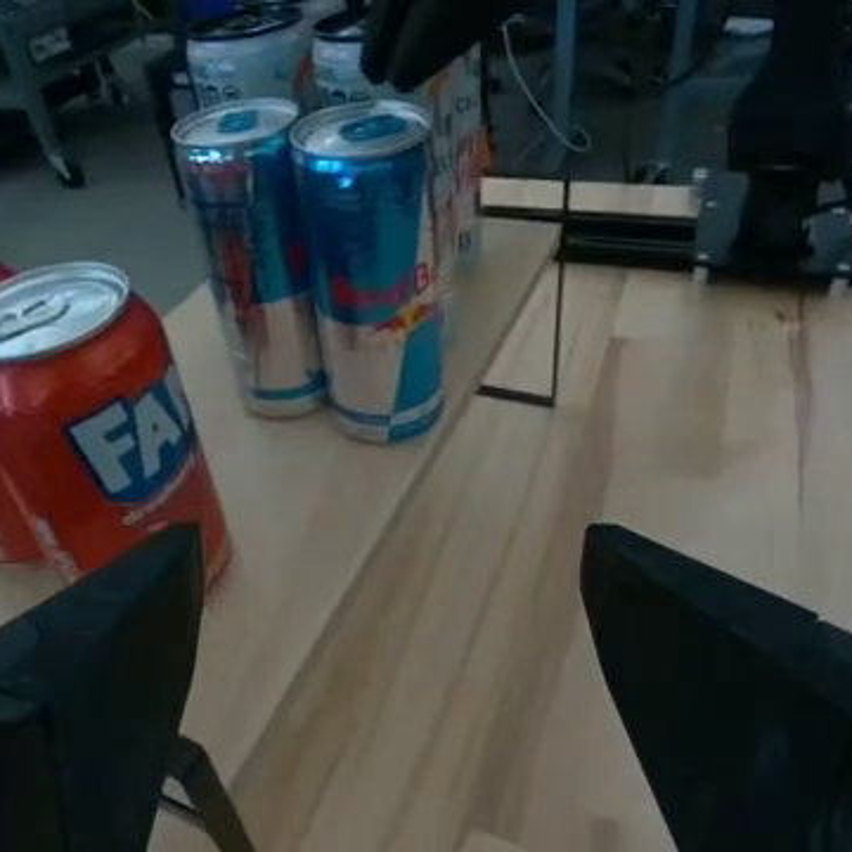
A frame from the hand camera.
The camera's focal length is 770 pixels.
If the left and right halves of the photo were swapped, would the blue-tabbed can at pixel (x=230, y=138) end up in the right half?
Yes
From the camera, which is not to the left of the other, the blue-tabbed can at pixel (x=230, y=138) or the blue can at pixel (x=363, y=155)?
The blue can
